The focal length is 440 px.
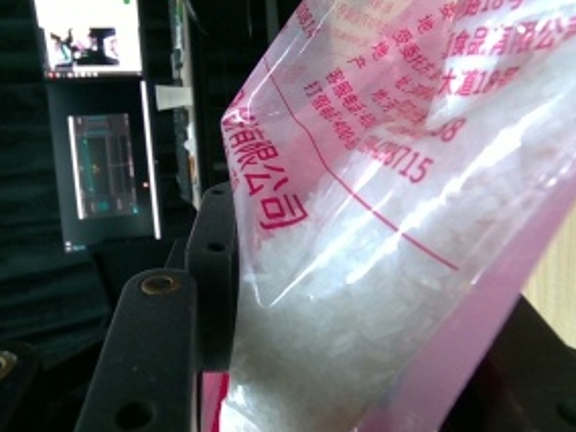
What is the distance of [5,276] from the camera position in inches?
79.48

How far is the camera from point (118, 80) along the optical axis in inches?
64.46

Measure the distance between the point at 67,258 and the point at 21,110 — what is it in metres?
0.713

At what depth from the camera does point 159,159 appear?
1.711 metres

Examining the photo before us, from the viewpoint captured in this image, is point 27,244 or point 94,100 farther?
point 27,244

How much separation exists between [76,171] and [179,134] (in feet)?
1.555

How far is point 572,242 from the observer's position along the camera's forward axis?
0.243 meters

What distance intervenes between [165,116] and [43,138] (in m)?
0.703

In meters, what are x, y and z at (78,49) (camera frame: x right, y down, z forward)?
(-0.775, -0.613, 1.578)

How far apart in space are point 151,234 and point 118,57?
0.687m

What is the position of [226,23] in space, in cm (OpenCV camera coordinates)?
(-16.5, -51.0, 115.6)

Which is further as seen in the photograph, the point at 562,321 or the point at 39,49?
the point at 39,49

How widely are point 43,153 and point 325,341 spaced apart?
88.19 inches

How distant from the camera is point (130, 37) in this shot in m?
1.606

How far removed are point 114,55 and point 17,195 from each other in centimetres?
87.8

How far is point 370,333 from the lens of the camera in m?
0.064

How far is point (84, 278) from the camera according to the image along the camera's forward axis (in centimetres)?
208.3

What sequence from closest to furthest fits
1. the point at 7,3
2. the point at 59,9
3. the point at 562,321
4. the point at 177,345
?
the point at 177,345, the point at 562,321, the point at 59,9, the point at 7,3

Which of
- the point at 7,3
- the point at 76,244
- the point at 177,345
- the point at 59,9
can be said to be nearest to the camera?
the point at 177,345

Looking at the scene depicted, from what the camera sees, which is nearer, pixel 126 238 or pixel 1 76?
pixel 126 238

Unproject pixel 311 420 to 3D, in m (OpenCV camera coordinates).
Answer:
(0.004, 0.032, 0.069)

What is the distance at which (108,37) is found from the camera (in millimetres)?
1591

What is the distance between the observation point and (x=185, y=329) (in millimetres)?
63
